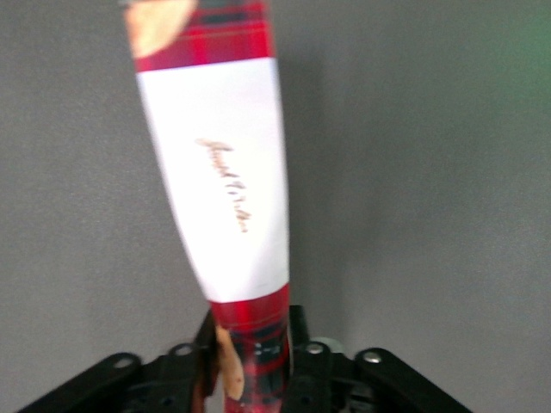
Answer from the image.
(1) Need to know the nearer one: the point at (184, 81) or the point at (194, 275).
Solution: point at (184, 81)
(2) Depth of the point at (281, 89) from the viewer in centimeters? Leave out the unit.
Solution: 17.6
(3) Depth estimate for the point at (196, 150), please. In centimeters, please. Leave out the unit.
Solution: 10.2
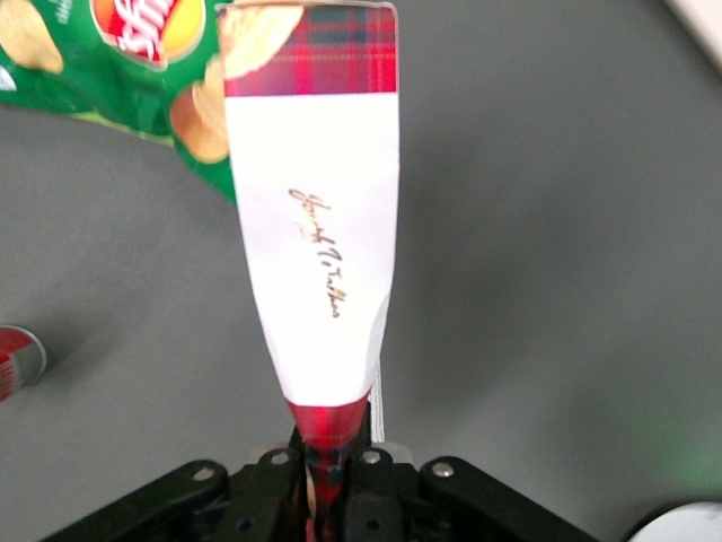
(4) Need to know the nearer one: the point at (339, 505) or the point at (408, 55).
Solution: point at (339, 505)
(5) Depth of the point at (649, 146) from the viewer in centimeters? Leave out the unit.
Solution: 36.3
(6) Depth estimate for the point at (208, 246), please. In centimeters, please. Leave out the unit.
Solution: 33.6
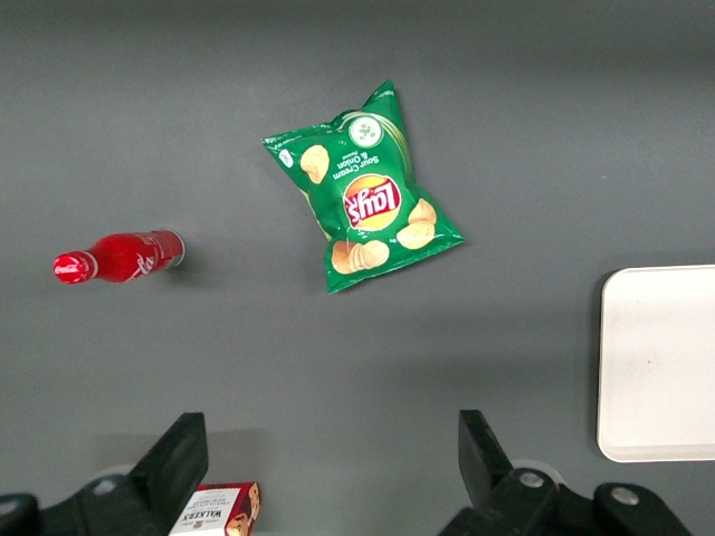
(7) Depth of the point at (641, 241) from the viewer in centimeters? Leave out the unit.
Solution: 55.0
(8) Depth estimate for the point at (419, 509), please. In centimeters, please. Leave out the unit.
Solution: 61.5
